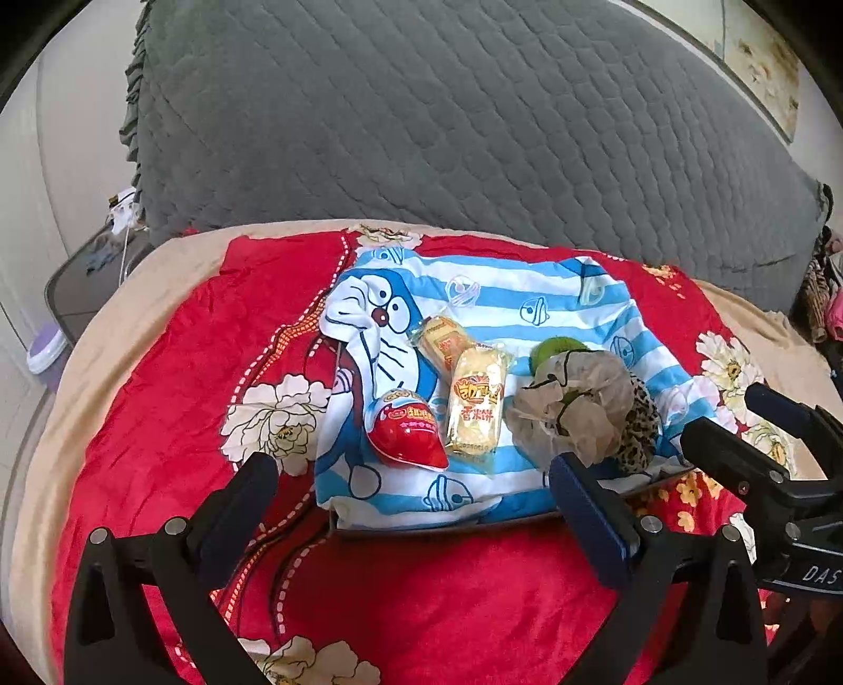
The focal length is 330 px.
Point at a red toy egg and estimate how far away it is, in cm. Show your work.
Location: (409, 435)
Endpoints: (371, 419), (440, 434)
Apparent span = √((440 − 371)² + (434 − 419)²) = 71 px
Actual span ≈ 4.6 cm
Distance from the camera = focal length × actual span ÷ apparent span = 330 × 4.6 ÷ 71 = 21.4 cm
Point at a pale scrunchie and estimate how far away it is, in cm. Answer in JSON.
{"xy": [575, 402], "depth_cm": 20.2}
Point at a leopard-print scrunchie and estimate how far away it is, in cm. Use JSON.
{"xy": [643, 421], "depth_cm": 22.3}
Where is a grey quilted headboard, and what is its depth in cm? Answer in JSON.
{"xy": [448, 115], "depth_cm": 40.1}
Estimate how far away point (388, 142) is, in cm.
42.7
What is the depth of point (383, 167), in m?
0.454
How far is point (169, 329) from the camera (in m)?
0.285
